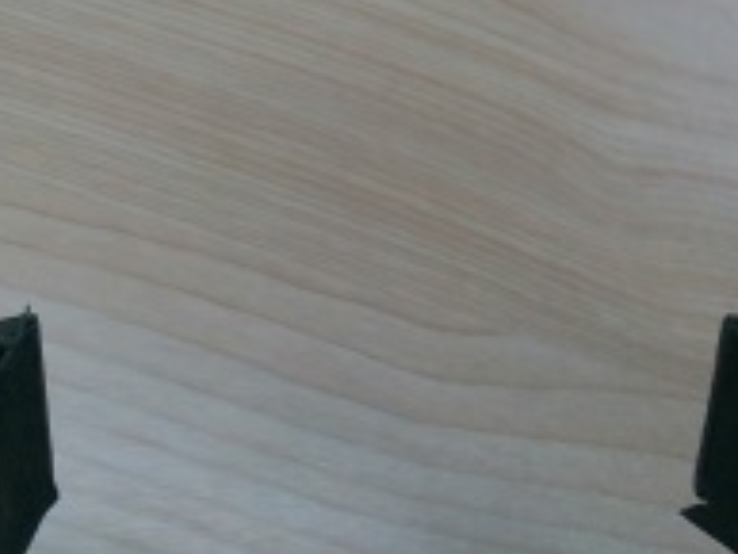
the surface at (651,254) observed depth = 17.0 centimetres
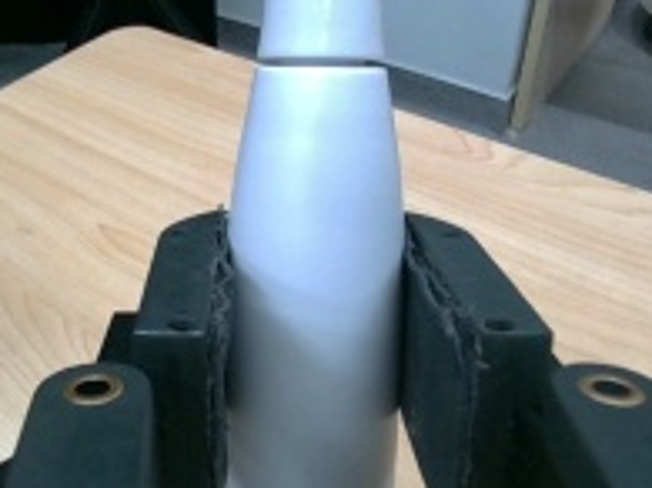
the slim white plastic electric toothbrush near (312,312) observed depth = 9.0 centimetres
